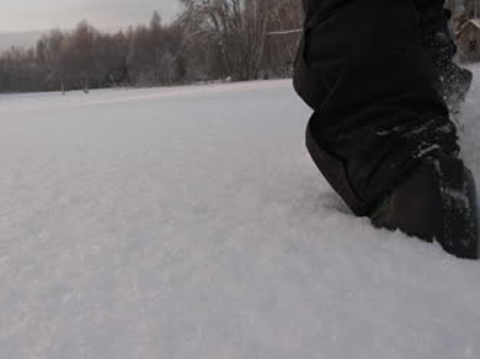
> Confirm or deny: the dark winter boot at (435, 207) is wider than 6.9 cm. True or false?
true
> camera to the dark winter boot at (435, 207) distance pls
0.908 m
